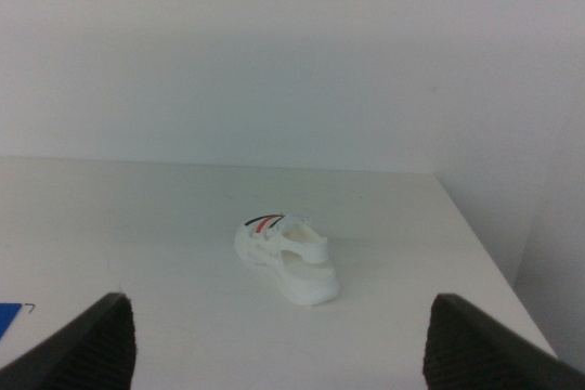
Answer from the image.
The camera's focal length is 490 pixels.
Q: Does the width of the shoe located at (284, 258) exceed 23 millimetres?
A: yes
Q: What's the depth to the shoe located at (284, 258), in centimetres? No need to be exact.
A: Depth: 41 centimetres.
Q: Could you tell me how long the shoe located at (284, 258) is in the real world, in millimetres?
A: 102 millimetres.
